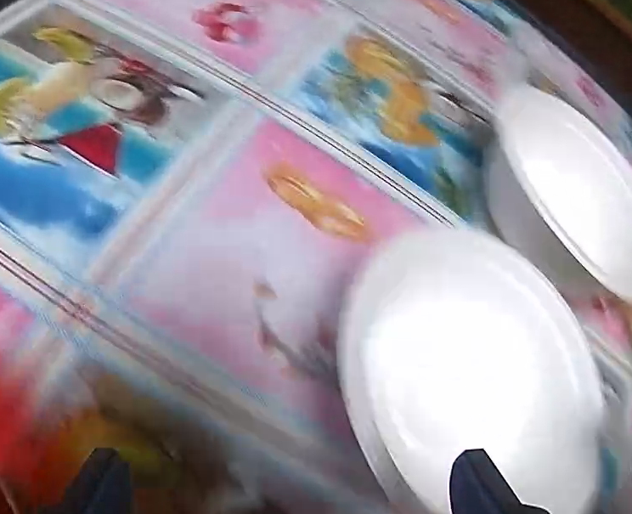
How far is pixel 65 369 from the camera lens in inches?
6.28

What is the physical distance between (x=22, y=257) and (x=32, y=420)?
0.200ft

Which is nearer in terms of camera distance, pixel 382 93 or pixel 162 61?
pixel 162 61

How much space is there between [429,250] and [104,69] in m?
0.18

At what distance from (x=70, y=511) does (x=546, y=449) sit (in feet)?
0.63

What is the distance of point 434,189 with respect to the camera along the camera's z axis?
287 millimetres

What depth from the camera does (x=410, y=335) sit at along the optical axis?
0.739ft

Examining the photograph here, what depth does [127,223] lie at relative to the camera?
0.20m

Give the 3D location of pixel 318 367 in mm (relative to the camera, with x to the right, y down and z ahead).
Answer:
(1, 43, 201)

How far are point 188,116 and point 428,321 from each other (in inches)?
5.75

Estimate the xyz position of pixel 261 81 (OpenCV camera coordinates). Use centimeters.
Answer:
(-2.9, -9.6, 27.2)

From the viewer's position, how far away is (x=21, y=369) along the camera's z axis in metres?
0.15

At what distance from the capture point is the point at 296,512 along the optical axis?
0.17 meters

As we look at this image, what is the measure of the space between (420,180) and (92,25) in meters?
0.20

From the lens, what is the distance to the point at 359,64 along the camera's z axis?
12.61 inches

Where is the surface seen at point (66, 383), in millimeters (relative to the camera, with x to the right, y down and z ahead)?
(-83, 41, 157)

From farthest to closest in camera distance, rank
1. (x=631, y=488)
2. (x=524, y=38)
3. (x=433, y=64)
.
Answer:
(x=524, y=38) → (x=433, y=64) → (x=631, y=488)

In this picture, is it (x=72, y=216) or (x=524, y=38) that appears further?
(x=524, y=38)

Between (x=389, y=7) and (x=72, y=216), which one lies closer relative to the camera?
(x=72, y=216)

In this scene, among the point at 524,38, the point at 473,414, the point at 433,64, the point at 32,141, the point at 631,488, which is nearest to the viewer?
the point at 32,141

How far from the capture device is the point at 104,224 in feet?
0.63

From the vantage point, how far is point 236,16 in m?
0.30

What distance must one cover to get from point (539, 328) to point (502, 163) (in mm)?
95
